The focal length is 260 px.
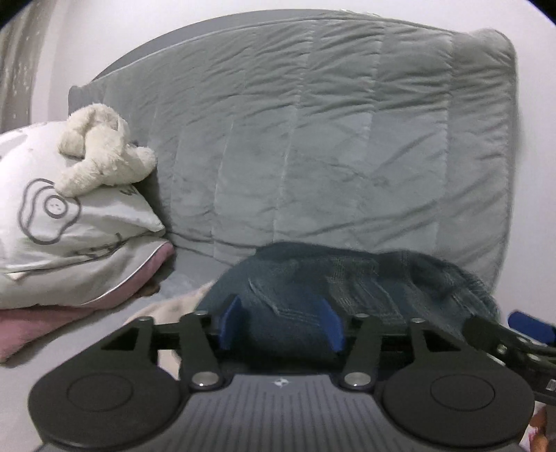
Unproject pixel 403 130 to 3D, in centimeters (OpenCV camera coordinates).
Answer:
(19.1, -17.3, 34.3)

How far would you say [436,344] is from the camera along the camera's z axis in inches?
3.01

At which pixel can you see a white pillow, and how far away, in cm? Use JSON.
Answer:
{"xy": [69, 236], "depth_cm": 37.2}

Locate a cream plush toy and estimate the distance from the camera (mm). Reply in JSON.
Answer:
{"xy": [100, 149], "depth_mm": 436}

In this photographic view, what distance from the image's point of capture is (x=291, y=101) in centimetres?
42.4

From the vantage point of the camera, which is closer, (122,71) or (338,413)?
(338,413)

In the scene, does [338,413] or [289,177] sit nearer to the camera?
[338,413]

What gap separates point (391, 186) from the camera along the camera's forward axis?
0.349 m

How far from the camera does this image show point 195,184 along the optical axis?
1.746ft

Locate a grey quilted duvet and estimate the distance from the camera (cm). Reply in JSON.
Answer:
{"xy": [330, 139], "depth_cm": 39.2}

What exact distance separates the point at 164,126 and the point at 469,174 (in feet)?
2.257

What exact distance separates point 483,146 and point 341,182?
248 millimetres

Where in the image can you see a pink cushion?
[27, 323]

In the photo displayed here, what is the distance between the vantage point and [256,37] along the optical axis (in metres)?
0.445

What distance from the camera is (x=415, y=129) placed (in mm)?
334

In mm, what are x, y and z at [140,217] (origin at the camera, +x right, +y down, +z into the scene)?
(-313, -52, 513)

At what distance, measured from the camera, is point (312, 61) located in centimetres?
40.1

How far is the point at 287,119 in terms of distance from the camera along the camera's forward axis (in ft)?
1.408

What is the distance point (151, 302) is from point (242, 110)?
0.423 metres

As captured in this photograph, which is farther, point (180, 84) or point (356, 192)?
point (180, 84)

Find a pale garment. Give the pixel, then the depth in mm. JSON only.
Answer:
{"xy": [166, 306], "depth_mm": 272}

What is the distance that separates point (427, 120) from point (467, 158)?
0.284 ft
